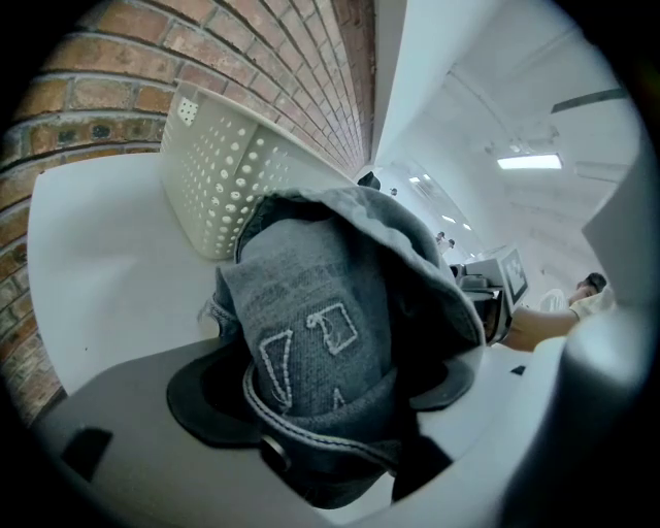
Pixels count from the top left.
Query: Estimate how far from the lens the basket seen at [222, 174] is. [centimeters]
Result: Maybe 8.9 centimeters.
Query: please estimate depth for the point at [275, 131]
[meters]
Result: Its depth is about 0.076 meters.
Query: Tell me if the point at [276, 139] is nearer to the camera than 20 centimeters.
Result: Yes.
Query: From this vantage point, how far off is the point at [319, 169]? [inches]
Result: Somewhere near 5.7 inches.
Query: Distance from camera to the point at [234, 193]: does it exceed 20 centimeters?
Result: No.
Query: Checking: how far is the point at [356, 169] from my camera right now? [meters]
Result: Its depth is about 2.306 meters.
